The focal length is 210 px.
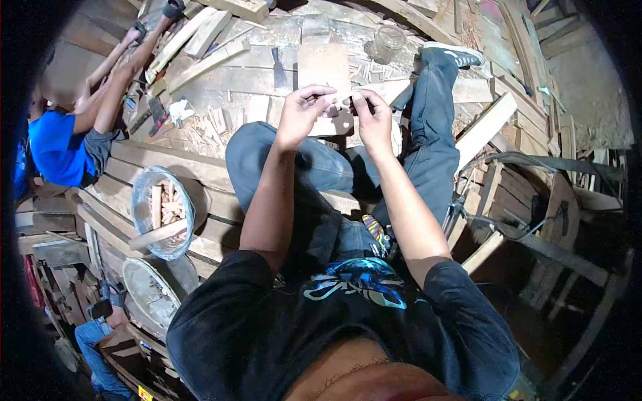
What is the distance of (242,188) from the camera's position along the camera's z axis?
413mm

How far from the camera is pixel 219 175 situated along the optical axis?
0.55m

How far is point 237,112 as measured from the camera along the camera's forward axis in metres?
0.63

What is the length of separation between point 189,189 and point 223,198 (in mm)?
123

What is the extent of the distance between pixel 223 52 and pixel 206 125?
324 millimetres

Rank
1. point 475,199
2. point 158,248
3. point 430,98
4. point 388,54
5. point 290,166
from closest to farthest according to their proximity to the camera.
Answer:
1. point 290,166
2. point 158,248
3. point 430,98
4. point 388,54
5. point 475,199

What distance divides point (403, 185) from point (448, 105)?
41.8cm

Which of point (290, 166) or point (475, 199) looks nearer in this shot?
point (290, 166)

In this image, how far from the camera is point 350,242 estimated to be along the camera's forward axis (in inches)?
17.52

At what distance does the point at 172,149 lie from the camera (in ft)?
2.12

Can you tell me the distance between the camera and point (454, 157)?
0.48 m

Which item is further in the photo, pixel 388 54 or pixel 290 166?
pixel 388 54

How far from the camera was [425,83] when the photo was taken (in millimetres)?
538

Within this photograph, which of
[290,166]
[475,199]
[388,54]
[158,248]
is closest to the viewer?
[290,166]

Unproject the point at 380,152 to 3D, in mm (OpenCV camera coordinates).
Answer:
(87, -76, 334)

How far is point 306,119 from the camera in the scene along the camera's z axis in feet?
1.05

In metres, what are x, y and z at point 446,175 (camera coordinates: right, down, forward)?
(0.314, -0.056, 0.476)

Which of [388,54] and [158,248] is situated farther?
[388,54]

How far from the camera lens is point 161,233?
1.356ft

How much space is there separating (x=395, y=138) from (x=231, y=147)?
0.46 metres

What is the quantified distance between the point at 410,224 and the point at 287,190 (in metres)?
0.23

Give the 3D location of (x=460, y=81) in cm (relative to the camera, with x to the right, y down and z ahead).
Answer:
(56.4, -49.6, 63.7)

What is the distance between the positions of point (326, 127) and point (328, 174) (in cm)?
12.2
